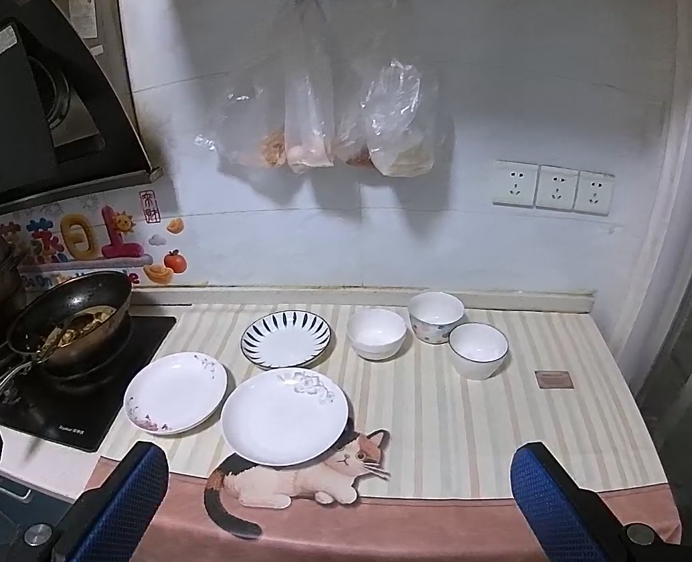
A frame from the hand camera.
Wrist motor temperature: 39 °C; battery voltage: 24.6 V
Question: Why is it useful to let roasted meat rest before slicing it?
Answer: Resting helps the meat hold on to its juices, so less runs out when you cut it.

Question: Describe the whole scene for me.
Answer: This is a kitchen counter covered with a striped cloth that has a cat printed on it, with three plates and three bowls set out on top. A wok sits on a cooktop to the left, and plastic bags hang on the white wall above. Parts of a gripper show at the bottom corners, and three power sockets are on the wall to the right.

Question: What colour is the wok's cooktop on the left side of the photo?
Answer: The cooktop is black.

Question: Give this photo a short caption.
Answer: Plates and bowls on a kitchen counter

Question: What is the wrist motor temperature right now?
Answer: The wrist motor temperature is 39 °C.

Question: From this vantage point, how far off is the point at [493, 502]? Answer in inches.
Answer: 20.3 inches

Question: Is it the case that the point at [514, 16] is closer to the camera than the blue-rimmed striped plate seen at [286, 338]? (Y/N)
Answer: Y

